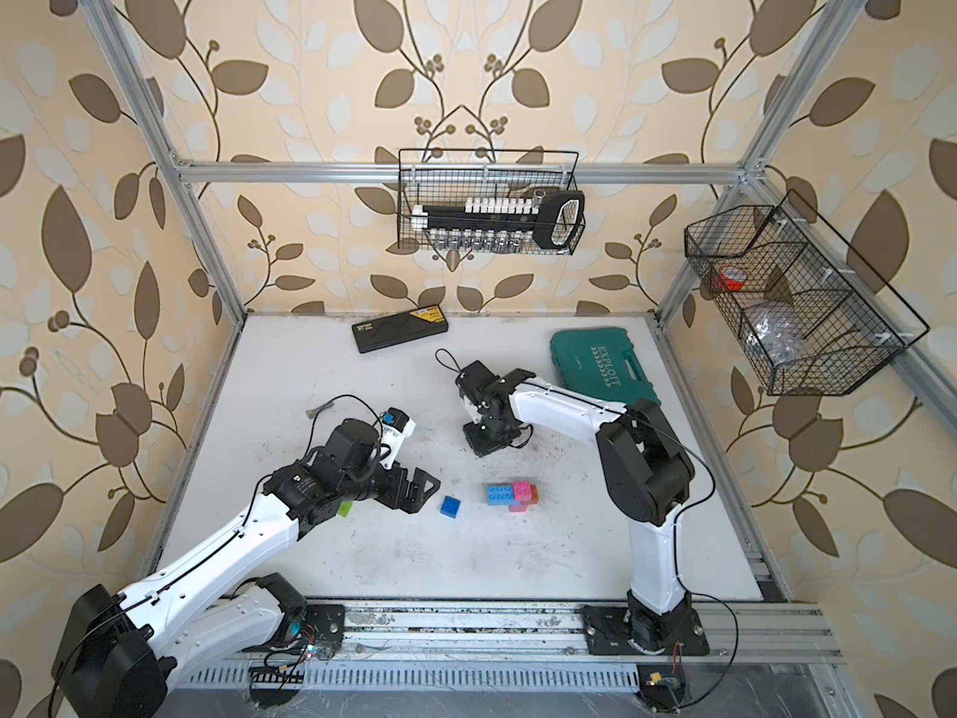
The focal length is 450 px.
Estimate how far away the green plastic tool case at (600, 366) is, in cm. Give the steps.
Opposite edges: (554, 366), (645, 366)
Real size ≈ 21.8 cm
Size in the image = 645 - 554 = 91 px
Distance from the camera = focal length * real size / size in the image = 450 * 21.8 / 91 = 107.8 cm
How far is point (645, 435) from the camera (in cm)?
58.0
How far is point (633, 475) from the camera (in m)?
0.525
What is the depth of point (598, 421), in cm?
56.7
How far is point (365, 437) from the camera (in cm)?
60.5
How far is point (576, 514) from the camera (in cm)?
88.4
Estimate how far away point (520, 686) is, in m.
0.709
